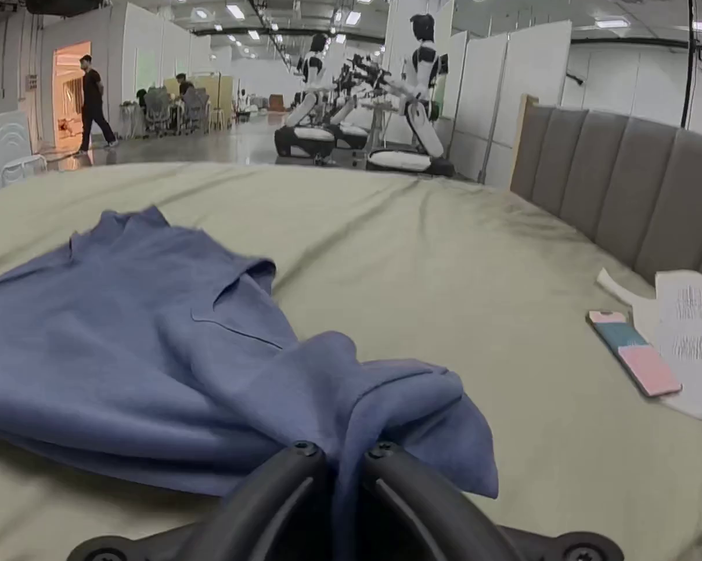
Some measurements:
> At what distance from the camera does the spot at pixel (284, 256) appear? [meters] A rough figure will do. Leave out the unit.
0.42
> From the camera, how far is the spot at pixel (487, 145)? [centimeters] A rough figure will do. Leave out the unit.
323
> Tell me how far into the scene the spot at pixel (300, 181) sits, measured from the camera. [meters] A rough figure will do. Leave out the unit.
0.81
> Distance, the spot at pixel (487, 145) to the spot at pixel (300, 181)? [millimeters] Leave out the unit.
3156
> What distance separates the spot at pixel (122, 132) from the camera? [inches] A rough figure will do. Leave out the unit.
220
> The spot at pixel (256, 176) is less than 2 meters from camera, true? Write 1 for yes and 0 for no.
1
